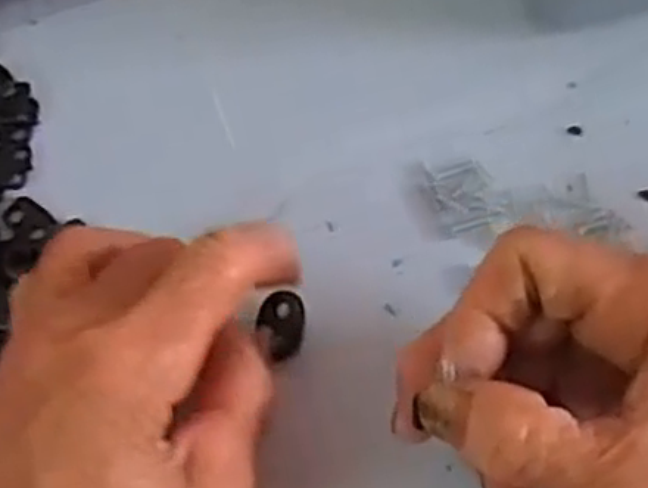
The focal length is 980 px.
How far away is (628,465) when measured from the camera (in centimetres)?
22.2

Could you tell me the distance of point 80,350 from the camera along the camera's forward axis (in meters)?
0.232

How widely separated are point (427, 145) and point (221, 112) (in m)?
0.073

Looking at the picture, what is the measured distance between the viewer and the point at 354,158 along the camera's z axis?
338 mm

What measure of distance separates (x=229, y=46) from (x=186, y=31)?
0.016 metres

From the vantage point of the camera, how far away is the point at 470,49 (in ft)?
1.146

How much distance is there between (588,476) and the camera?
0.731 feet

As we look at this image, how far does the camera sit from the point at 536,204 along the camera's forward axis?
0.324m

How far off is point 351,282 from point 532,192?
6.8 centimetres

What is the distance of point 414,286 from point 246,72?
100 mm

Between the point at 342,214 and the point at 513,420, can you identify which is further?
the point at 342,214

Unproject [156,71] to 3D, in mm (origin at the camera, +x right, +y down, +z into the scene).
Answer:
(-58, -60, 356)

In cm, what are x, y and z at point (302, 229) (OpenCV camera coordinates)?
(-0.7, -0.5, 32.9)

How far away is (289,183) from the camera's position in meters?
0.337

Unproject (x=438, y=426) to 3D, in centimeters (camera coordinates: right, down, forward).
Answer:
(2.8, 4.5, 24.1)

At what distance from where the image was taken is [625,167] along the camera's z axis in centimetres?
32.8

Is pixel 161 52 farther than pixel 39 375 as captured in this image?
Yes

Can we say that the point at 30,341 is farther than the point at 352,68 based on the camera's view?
No

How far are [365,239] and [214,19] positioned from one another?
102 millimetres

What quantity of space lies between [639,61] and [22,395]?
231 millimetres

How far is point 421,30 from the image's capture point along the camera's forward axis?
1.162 ft
